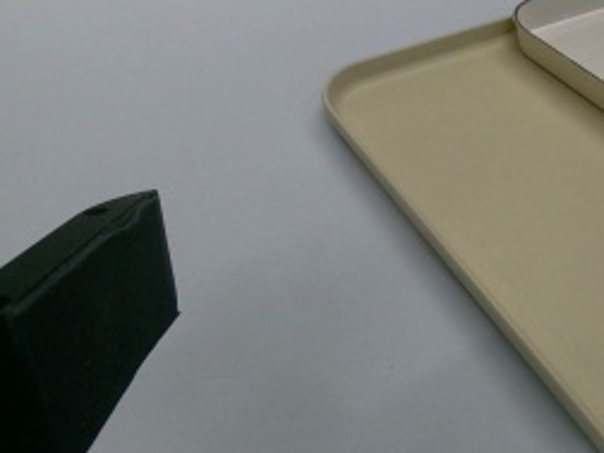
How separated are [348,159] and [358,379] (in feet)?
0.377

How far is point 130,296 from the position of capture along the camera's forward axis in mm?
86

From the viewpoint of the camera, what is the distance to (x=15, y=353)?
0.215ft

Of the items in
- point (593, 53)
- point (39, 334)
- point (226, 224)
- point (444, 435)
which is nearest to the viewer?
point (39, 334)

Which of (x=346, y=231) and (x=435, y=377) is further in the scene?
(x=346, y=231)

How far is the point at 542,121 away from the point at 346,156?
0.344ft

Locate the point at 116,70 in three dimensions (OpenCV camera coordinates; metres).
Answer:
(-0.108, -0.092, 0.326)

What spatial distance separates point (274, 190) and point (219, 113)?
0.226 ft

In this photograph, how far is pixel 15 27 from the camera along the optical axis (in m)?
0.370

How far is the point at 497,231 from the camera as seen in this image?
0.212 metres

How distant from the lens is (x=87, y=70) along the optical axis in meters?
0.329

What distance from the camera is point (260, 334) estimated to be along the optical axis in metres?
0.197

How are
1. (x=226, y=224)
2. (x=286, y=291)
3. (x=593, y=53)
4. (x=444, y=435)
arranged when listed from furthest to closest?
1. (x=593, y=53)
2. (x=226, y=224)
3. (x=286, y=291)
4. (x=444, y=435)

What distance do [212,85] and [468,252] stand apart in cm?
18.1

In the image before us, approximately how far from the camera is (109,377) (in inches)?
3.16

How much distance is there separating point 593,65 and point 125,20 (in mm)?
302

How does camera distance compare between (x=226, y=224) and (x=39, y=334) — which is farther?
(x=226, y=224)

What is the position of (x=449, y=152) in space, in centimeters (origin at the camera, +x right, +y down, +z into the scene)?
(7.2, -3.6, 24.7)

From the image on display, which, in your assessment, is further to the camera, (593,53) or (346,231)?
(593,53)

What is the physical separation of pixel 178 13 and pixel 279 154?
16.9 cm

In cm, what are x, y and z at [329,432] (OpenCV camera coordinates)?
(0.9, 6.7, 16.9)

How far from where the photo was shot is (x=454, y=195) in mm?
228

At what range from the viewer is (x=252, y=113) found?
28.7cm
